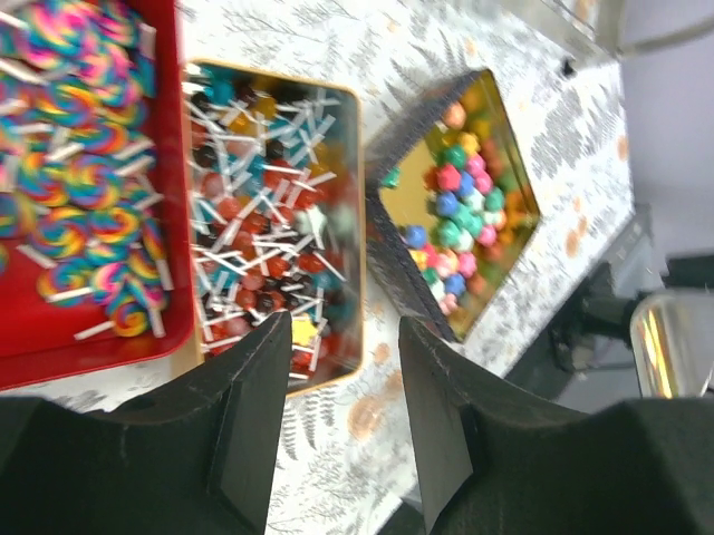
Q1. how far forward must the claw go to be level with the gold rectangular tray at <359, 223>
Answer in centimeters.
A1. 13.0 centimeters

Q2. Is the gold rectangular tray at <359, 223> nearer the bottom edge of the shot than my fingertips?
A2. no

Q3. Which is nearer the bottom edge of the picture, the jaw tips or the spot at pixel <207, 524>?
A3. the spot at pixel <207, 524>

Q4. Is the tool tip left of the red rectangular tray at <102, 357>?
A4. no

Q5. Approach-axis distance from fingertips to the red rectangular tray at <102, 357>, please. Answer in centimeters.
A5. 1.9 centimeters

